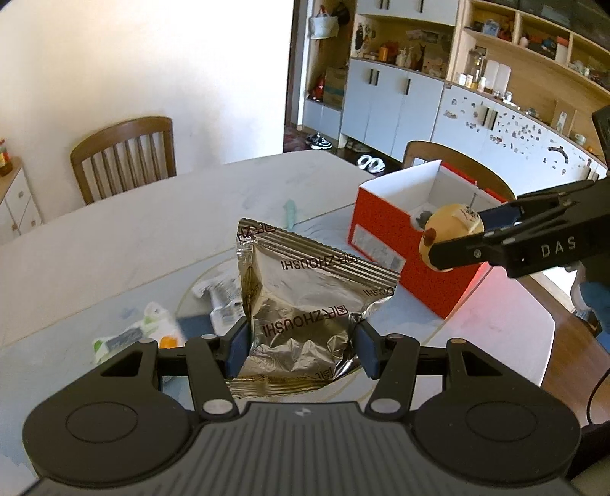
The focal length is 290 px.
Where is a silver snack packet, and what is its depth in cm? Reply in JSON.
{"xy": [305, 292], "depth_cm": 13.6}
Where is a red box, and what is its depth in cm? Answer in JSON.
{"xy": [384, 229], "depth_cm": 38.7}
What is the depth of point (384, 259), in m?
0.407
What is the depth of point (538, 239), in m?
0.097
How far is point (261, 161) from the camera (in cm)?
67.4
